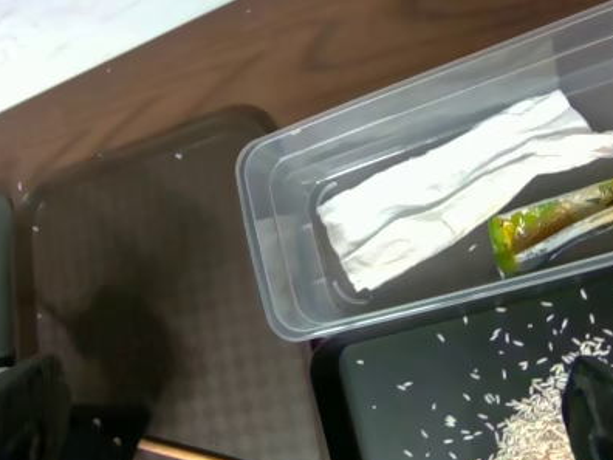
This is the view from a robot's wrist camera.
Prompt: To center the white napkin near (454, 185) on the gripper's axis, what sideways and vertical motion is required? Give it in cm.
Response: The sideways and vertical offset from the gripper's axis to the white napkin near (454, 185) is 10.4 cm to the right and 6.2 cm down.

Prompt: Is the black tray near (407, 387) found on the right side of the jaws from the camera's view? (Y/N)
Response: Y

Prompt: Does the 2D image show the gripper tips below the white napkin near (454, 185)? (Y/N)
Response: Y.

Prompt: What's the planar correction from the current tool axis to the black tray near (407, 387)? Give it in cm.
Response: The in-plane displacement from the gripper axis to the black tray near (407, 387) amounts to 7.1 cm to the right and 19.8 cm down.

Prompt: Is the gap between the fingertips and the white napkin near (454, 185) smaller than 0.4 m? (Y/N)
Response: Y

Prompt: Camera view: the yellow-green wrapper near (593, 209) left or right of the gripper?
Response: Confirmed: right.

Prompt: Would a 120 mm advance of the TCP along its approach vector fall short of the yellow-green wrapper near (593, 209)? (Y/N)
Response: Y

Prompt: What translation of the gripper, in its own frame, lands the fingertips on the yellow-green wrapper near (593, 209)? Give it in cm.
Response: Go 18.4 cm to the right, 6.1 cm down and 22.7 cm forward.

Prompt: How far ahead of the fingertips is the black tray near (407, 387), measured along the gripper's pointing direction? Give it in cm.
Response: About 21.2 cm, forward only.

